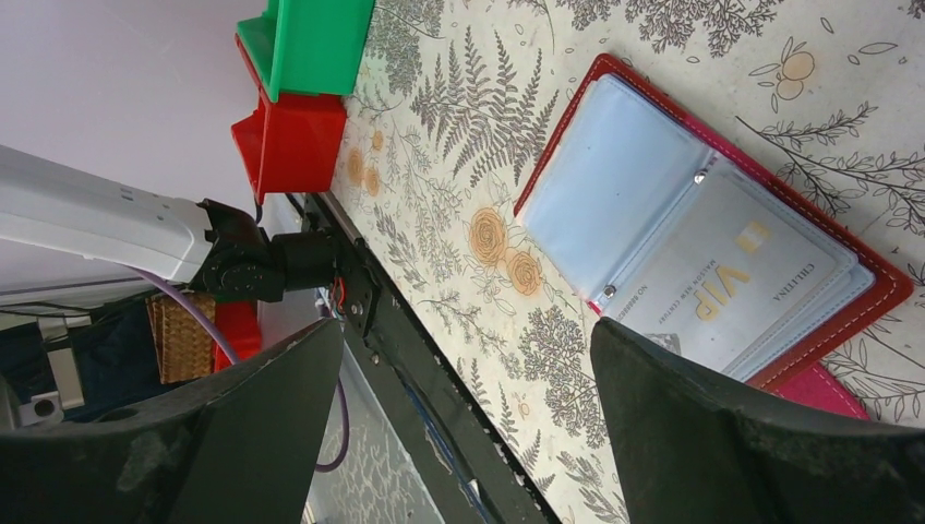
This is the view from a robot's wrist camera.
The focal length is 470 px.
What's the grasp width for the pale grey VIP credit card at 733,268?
5.3 cm
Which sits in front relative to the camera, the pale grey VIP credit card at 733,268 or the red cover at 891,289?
The red cover
